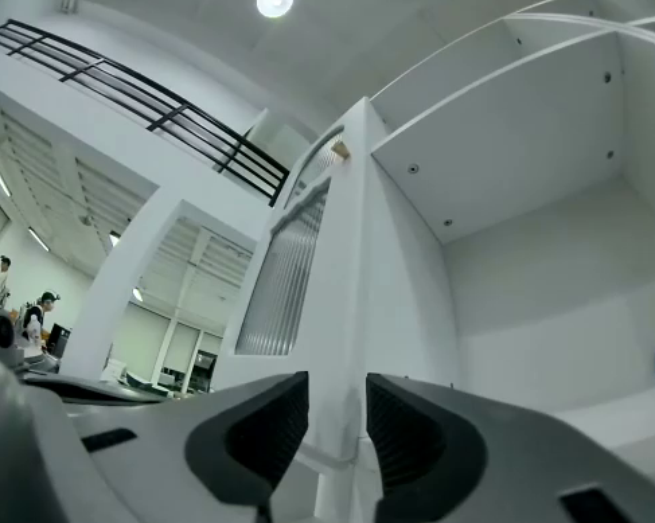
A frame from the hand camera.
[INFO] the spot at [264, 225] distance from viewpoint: 1.90m
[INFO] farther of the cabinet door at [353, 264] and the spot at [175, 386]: The spot at [175, 386]
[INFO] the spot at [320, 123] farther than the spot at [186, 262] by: 1.06m
